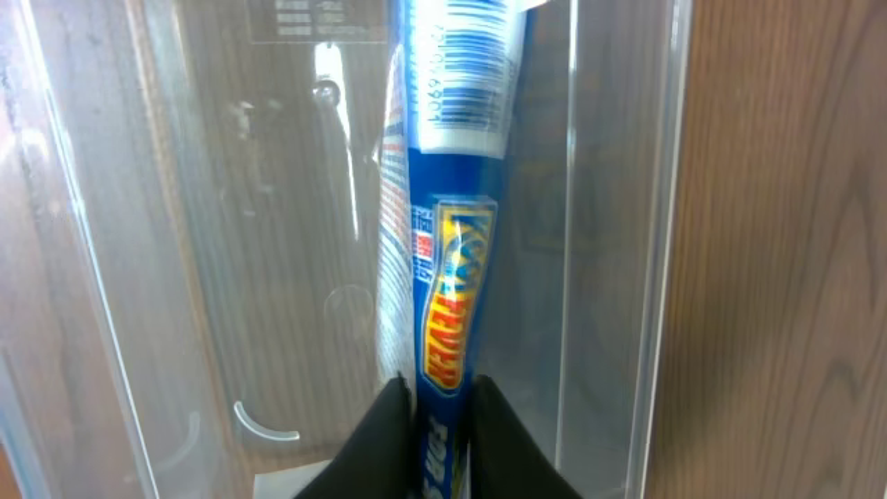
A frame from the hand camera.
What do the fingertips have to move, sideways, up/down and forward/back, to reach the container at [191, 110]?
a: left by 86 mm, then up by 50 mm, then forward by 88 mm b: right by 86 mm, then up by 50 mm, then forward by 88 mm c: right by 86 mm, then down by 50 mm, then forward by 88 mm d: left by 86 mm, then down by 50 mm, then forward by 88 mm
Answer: a
